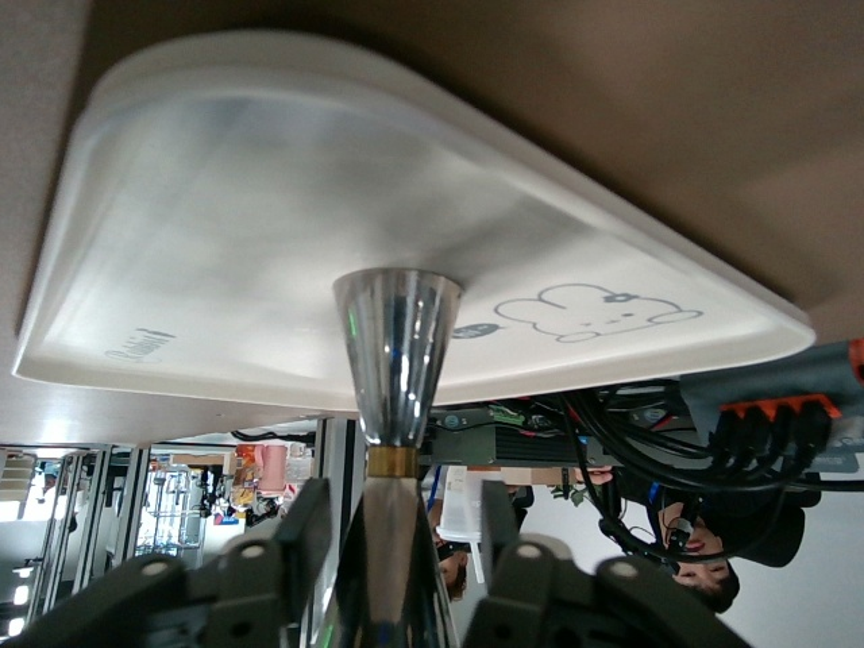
<question>tool tip to the silver double-cone jigger, distance please
(Unit: inches) Answer in JSON.</question>
<answer>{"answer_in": 2.3}</answer>
<question>How far to the side of the end effector does the tray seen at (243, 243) lie? (Unit: inches) Answer in JSON. Count left as positive.</question>
<answer>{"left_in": 1.5}</answer>
